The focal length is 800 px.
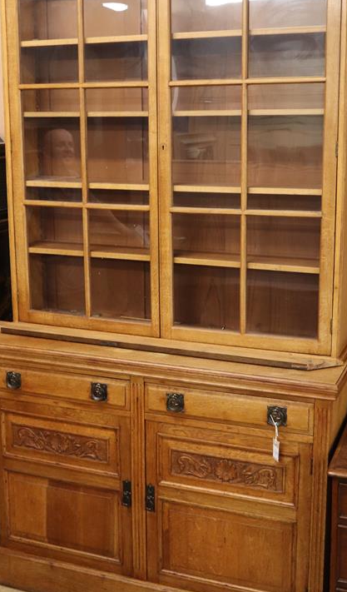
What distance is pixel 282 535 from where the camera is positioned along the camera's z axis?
8.12 feet

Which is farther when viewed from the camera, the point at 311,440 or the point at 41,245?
the point at 41,245

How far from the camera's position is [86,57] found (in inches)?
102

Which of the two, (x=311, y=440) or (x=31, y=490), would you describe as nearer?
(x=311, y=440)

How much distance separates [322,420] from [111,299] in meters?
0.84

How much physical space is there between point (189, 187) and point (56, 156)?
0.51m

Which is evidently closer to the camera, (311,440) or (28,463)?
(311,440)

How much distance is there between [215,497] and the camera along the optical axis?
99.7 inches

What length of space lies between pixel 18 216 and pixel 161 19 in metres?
0.83

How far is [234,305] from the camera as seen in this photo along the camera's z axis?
2566 millimetres

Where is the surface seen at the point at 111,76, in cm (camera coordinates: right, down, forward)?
(-20, -72, 259)

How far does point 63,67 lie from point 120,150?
337 mm

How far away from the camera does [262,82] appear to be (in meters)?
2.36

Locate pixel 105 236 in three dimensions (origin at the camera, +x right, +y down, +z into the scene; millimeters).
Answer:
(-232, -204, 2714)

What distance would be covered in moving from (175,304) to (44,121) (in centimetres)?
77

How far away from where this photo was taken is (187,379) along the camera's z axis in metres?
2.50

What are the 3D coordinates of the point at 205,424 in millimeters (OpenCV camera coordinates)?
(99, 400, 2507)

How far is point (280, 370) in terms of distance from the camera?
7.98ft

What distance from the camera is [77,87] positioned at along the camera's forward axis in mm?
2613

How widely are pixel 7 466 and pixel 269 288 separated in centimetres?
114

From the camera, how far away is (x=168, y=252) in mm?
2586
